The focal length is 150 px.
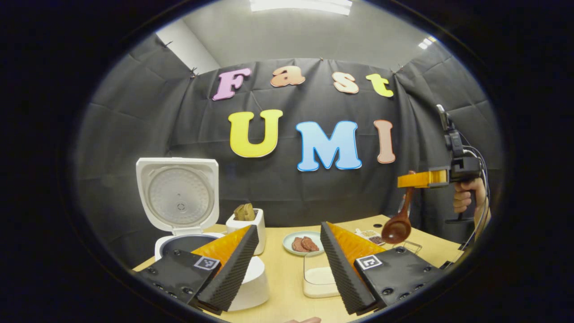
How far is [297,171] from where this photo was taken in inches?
32.65

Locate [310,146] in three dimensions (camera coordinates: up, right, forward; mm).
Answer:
(121, 132, 825)

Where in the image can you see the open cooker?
(179, 202)

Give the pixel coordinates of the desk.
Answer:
(287, 274)

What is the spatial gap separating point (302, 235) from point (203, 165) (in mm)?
601

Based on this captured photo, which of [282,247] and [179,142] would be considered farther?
[179,142]

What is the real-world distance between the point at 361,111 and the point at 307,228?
3.093ft

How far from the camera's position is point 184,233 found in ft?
1.030

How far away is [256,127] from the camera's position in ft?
2.811

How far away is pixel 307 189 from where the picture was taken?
2.697ft

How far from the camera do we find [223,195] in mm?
821

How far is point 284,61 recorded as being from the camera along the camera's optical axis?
35.98 inches

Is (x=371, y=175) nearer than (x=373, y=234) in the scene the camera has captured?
No

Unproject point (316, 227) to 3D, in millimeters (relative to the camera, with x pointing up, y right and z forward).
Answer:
(-433, 170, 787)

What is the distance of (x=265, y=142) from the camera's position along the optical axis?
83.8 centimetres

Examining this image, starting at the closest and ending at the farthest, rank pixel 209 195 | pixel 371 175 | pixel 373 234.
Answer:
pixel 209 195 < pixel 373 234 < pixel 371 175

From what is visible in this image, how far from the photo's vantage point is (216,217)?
0.409 meters

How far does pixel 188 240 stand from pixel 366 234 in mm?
752

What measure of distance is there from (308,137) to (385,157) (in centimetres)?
52.0
